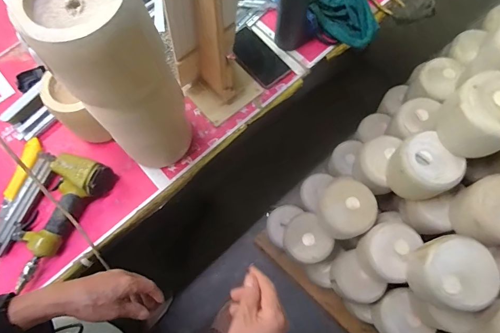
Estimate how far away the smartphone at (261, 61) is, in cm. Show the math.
Opposite edges: (235, 35), (280, 80)
Physical span across the view: about 14.4 cm
Apparent span = sqrt((280 - 235)^2 + (80 - 35)^2) = 64 px
Focal length: about 330 px
Distance = focal length * physical span / apparent span = 330 * 14.4 / 64 = 74.2 cm
